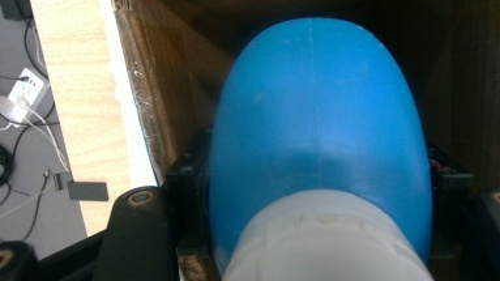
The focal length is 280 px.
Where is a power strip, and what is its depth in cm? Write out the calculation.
Position in the image: (29, 88)
Edges: (12, 91), (37, 105)
Apparent size = √((37 - 12)² + (105 - 91)²) = 29 px
True size ≈ 9.9 cm
Distance from the camera = focal length · true size / apparent size = 280 · 9.9 / 29 = 95.6 cm
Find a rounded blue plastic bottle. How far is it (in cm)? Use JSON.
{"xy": [317, 127], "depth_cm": 6.8}
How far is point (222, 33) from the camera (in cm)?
14.4
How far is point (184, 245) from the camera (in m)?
0.075
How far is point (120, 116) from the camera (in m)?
0.277
